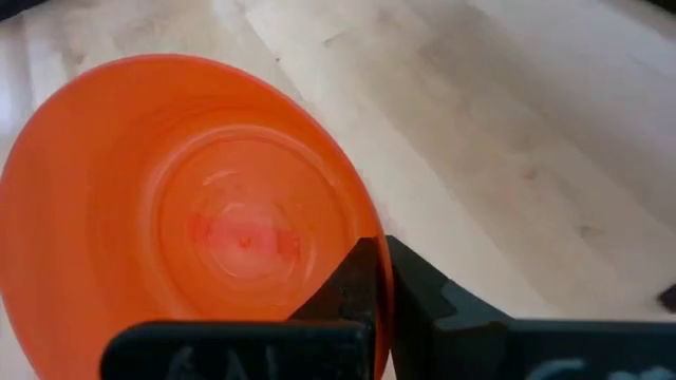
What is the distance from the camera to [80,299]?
0.381ft

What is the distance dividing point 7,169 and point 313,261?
3.90 inches

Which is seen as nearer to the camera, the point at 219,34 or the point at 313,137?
the point at 313,137

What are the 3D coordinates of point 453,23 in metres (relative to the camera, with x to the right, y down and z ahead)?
(0.106, -0.159, 0.316)

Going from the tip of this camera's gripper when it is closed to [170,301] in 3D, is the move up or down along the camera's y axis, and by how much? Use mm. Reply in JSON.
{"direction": "down", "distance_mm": 24}

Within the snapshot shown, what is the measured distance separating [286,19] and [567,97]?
0.896ft

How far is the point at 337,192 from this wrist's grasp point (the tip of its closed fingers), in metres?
0.025

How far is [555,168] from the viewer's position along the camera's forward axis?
23.7 cm

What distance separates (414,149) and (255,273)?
0.169 metres

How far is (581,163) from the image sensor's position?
0.236 metres

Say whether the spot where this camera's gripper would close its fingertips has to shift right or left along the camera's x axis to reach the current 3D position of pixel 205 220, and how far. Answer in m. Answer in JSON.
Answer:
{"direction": "left", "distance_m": 0.063}

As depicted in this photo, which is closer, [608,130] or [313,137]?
[313,137]

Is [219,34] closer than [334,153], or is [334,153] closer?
[334,153]

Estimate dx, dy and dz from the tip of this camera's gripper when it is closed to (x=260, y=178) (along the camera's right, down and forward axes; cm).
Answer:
(-4.0, -2.4, 1.8)

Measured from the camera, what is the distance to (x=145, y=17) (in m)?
0.396

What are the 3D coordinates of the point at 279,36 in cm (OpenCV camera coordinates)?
(-6.2, -16.0, 34.5)

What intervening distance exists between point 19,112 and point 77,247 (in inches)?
13.82

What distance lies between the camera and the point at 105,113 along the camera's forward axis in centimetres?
10.9

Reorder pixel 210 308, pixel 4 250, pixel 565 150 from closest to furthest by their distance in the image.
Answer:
pixel 4 250
pixel 210 308
pixel 565 150

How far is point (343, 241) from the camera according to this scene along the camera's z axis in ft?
0.404

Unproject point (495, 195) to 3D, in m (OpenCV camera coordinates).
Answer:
(0.107, 0.002, 0.234)

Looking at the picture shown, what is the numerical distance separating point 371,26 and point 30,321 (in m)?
0.328

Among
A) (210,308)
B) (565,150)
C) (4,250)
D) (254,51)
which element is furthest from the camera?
(254,51)

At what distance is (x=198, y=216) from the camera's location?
132 mm

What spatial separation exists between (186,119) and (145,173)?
0.027m

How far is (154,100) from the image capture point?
0.111 m

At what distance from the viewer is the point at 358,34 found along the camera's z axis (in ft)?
1.077
